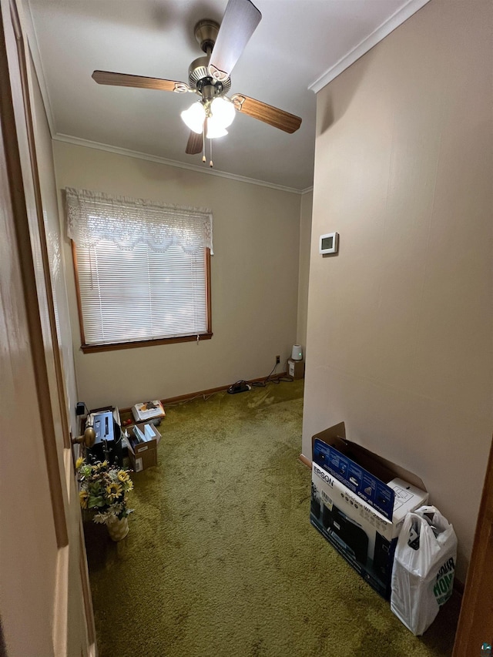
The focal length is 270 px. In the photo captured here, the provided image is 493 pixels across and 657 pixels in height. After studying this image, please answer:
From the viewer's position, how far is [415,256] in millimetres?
1332

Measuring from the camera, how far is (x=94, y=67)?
156 centimetres

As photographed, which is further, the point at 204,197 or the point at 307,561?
the point at 204,197

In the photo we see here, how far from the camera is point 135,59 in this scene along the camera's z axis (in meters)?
1.52

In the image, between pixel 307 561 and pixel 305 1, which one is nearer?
pixel 305 1

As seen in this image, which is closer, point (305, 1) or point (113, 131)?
point (305, 1)

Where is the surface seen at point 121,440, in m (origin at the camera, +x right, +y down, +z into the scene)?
(-0.92, 0.82, 1.99)

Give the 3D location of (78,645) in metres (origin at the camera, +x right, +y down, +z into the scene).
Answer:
(-0.39, 0.74, 0.63)

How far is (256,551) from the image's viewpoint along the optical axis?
1.47 meters

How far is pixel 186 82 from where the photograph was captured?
172 centimetres

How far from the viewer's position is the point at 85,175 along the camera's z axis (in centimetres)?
242

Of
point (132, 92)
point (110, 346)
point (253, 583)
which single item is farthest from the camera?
point (110, 346)

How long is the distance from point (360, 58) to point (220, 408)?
117 inches

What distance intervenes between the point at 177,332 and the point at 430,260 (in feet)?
8.11

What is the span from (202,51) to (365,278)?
1543 mm

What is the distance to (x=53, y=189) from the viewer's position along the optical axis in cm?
205

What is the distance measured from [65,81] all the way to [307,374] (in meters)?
2.48

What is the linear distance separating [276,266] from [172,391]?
6.78ft

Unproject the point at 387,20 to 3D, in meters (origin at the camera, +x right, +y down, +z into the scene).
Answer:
(0.68, -1.48, 1.29)

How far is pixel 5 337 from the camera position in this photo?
329 millimetres

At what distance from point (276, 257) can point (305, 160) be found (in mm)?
1179

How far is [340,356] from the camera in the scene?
1775 millimetres

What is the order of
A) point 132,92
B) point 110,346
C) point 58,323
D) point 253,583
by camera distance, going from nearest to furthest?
point 58,323, point 253,583, point 132,92, point 110,346
